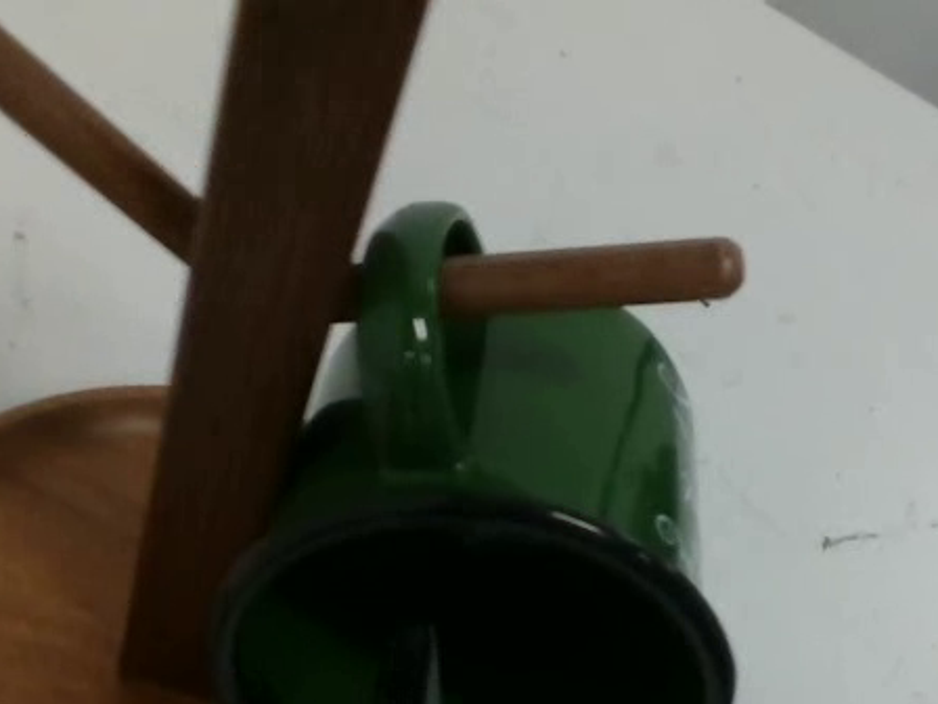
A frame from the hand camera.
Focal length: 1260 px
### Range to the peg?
Approximately 186 mm

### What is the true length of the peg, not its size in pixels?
Approximately 44 mm

